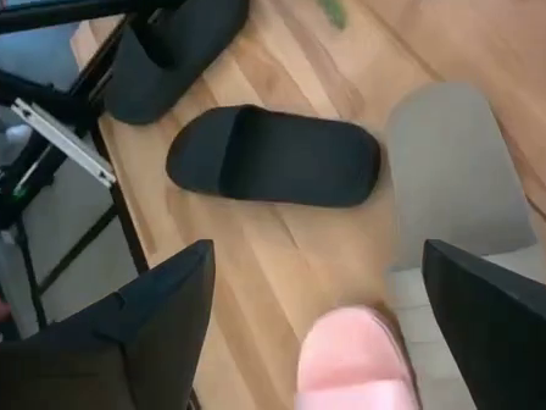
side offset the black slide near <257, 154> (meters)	0.044 left
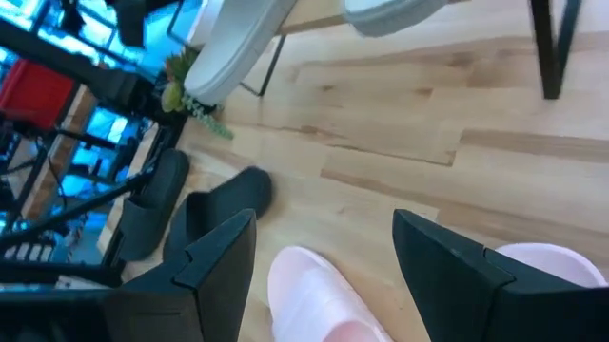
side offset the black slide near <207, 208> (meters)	0.161 left
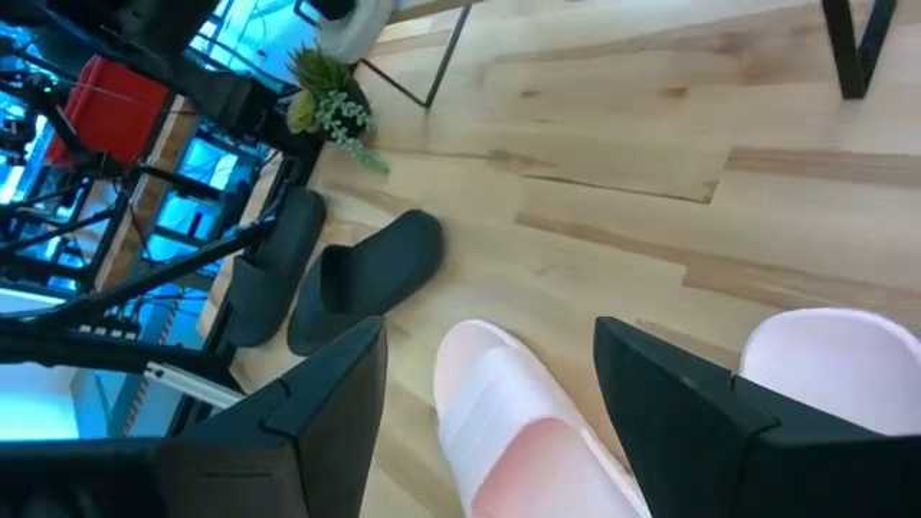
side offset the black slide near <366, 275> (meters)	0.110 left
